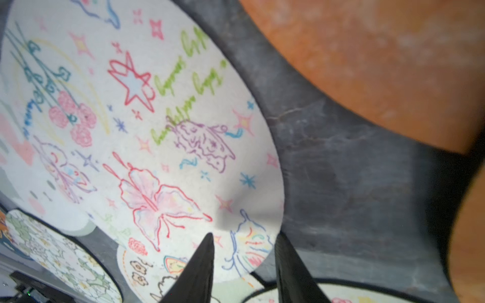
**How far apart are the fingertips and the butterfly coaster seen at 157,131? No need to be exact.**
3 inches

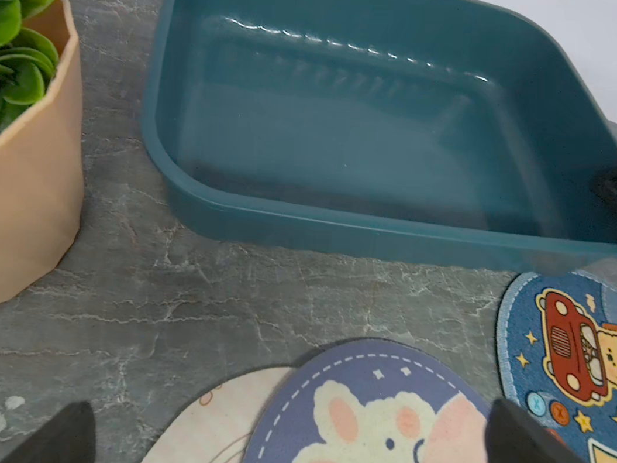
**How far apart are the fingertips and the purple bunny coaster seen at 370,458? No need to be exact.**
6 inches

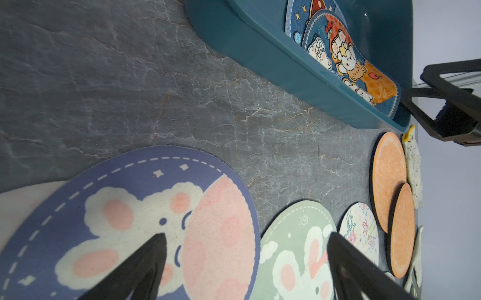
**How far apart are the fingertips and the green bunny coaster seen at 294,247? No need to be exact.**
6 inches

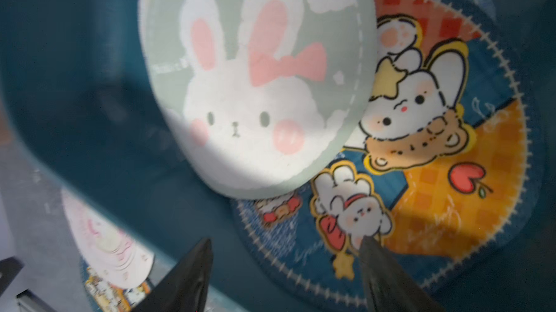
**How far apart are the fingertips and the bunny coaster seen at 250,81? No need to be exact.**
4 inches

